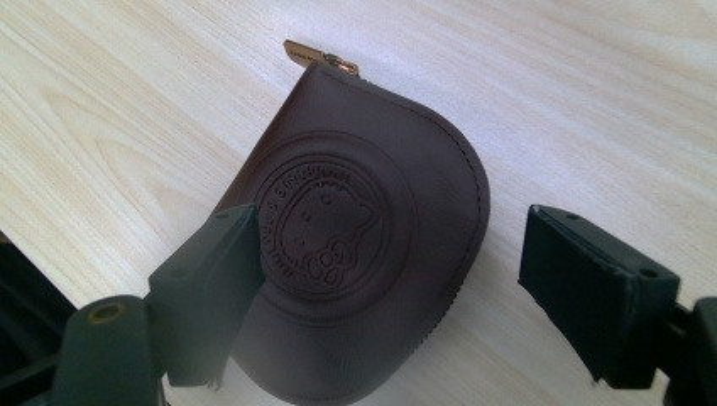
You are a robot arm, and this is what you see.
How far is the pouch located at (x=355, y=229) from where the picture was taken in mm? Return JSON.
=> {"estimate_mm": 120}
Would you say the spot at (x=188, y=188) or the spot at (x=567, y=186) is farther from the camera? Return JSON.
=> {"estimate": "spot at (x=188, y=188)"}
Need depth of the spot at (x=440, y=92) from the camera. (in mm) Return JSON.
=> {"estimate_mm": 142}
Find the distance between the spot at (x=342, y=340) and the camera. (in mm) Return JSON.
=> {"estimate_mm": 120}
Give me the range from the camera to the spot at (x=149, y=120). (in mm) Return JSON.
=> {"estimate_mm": 170}
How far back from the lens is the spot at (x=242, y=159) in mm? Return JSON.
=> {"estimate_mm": 159}
